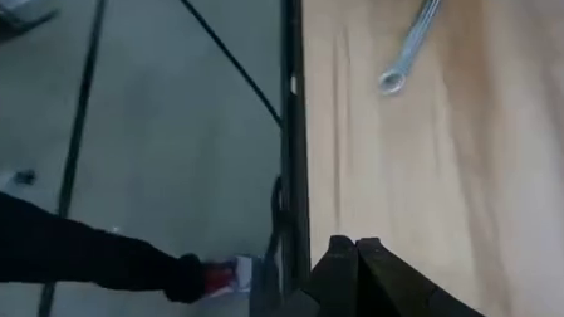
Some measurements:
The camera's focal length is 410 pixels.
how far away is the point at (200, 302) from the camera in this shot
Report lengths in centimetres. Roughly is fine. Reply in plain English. Somewhere near 120 centimetres.
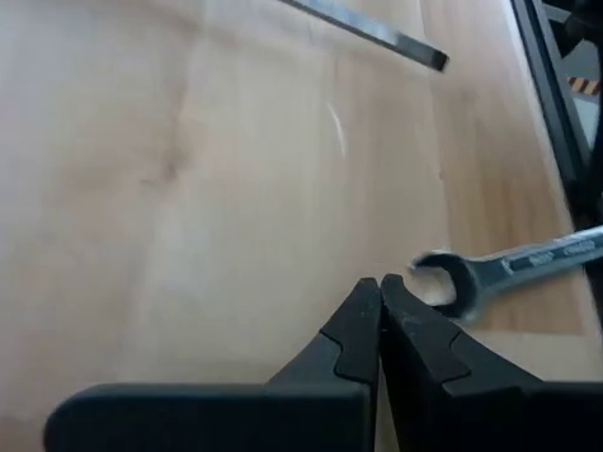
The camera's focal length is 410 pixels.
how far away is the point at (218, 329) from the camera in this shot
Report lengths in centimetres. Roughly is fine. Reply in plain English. Somewhere near 10 centimetres.
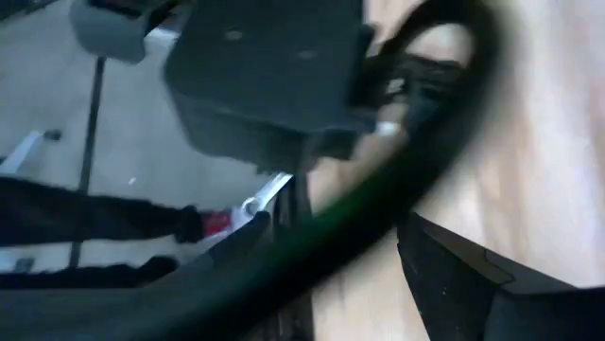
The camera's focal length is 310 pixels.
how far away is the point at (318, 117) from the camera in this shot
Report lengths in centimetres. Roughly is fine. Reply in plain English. Somewhere near 8 centimetres.
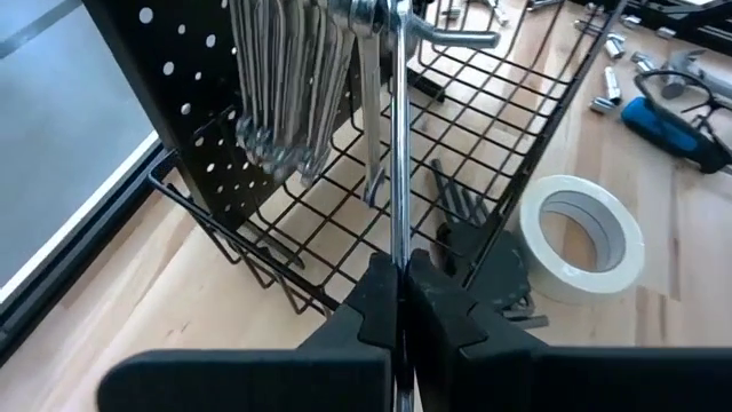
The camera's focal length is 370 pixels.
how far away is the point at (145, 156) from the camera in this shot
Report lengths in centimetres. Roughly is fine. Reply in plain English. Somewhere near 33 centimetres.
